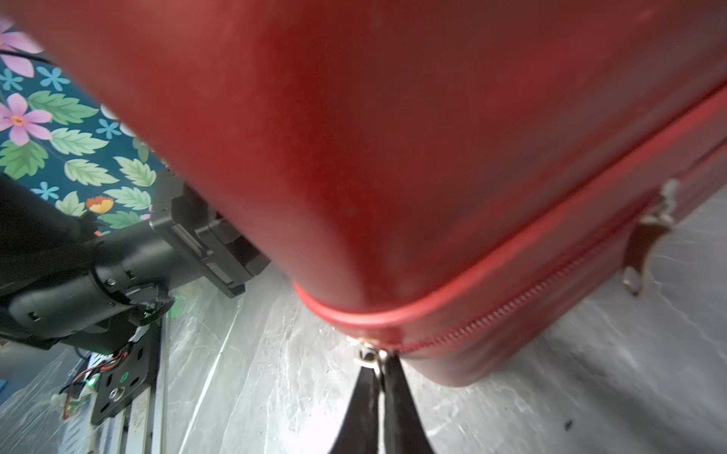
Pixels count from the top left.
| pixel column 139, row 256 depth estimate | 179 millimetres |
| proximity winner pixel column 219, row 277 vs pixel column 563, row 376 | pixel column 563, row 376 |
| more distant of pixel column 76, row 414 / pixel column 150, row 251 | pixel column 76, row 414 |
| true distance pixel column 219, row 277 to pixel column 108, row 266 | 67 millimetres |
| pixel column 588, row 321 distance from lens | 168 millimetres |
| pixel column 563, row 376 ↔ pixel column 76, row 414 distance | 511 millimetres |
